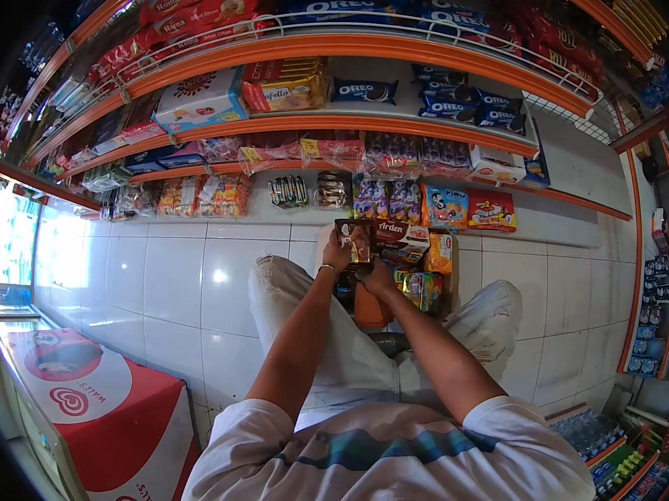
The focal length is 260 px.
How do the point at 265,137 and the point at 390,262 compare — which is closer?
the point at 265,137

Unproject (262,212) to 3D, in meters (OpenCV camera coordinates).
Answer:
(-0.277, -0.147, 0.952)

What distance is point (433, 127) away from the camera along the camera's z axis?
1.562ft

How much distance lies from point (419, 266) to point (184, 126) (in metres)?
0.787

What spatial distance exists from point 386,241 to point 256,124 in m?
0.460

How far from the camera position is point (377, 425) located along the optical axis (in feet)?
0.917

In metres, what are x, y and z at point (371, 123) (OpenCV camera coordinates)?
(0.075, -0.277, 0.508)

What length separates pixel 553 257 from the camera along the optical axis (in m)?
0.927

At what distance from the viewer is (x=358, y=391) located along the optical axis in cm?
41.0

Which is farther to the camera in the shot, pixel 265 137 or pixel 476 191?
pixel 476 191

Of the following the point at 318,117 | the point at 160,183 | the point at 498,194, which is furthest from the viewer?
the point at 160,183

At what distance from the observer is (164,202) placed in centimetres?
89.2

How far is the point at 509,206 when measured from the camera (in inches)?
32.03

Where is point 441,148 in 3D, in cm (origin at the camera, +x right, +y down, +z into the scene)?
(27.3, -26.9, 58.8)

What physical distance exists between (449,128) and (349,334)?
1.585 feet

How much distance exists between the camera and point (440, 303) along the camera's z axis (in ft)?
2.439

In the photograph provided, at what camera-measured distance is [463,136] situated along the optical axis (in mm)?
487

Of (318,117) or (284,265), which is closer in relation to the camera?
(318,117)

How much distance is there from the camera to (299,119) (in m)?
0.491

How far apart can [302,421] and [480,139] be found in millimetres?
709

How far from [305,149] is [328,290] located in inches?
13.42

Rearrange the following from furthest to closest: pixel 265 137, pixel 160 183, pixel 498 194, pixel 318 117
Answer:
pixel 160 183 > pixel 498 194 > pixel 265 137 > pixel 318 117

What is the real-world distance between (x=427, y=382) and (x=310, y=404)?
0.221 metres
